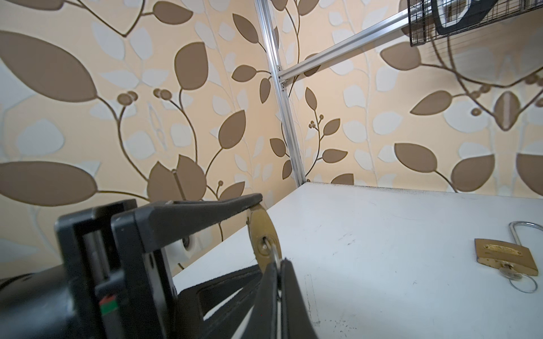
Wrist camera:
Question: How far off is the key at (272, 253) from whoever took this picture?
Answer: I'd estimate 12.0 centimetres.

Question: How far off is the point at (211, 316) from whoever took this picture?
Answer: I'd estimate 11.3 centimetres.

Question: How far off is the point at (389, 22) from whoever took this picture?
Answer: I'd estimate 46.9 centimetres.

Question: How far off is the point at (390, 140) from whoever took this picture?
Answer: I'd estimate 57.1 centimetres.

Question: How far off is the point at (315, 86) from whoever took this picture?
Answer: I'd estimate 68.8 centimetres.

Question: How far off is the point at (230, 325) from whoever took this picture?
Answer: I'd estimate 11.0 centimetres.

